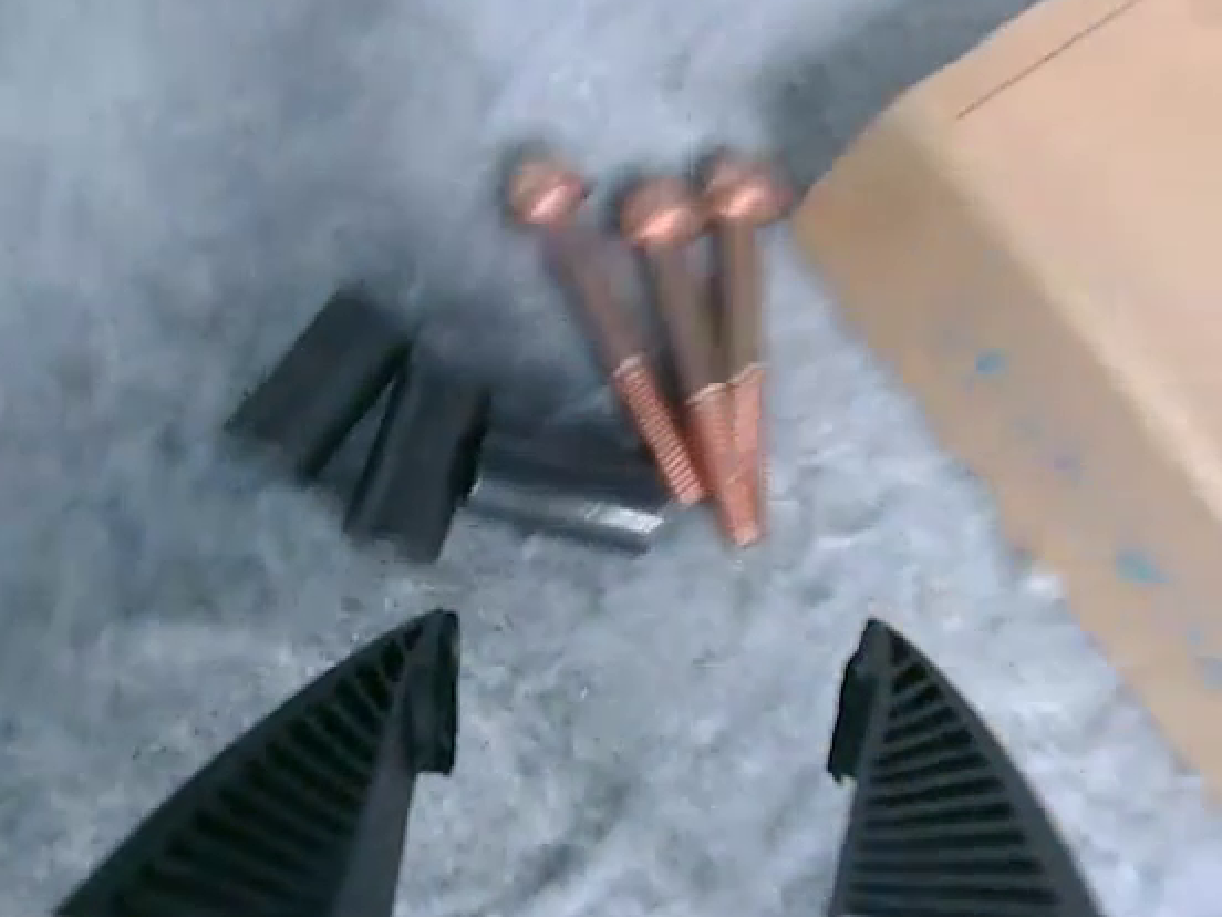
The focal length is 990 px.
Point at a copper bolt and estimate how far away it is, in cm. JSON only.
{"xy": [663, 220], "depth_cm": 19.6}
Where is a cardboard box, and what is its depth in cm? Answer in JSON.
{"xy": [1012, 233], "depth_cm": 16.2}
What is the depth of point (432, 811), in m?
0.173
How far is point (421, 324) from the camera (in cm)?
19.5
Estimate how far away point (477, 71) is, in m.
0.213
